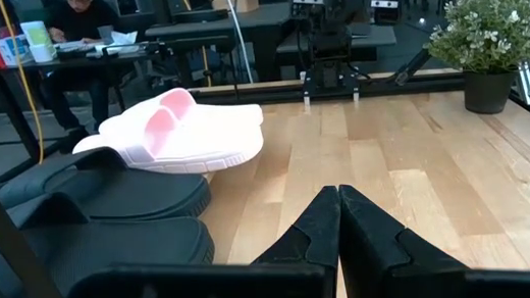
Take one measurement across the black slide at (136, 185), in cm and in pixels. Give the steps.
Actual size ≈ 18.8 cm
Endpoints: (16, 177), (209, 191)
Size in pixels = √((209 − 16)² + (191 − 177)²) = 194 px
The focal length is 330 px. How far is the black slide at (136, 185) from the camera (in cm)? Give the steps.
Distance = focal length × actual size / size in pixels = 330 × 18.8 / 194 = 32.0 cm
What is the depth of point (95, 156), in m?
0.382
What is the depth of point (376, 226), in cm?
7.4
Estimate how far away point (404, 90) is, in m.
0.749
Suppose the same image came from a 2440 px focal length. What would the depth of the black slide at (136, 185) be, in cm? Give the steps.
Distance = focal length × actual size / size in pixels = 2440 × 18.8 / 194 = 236.5 cm
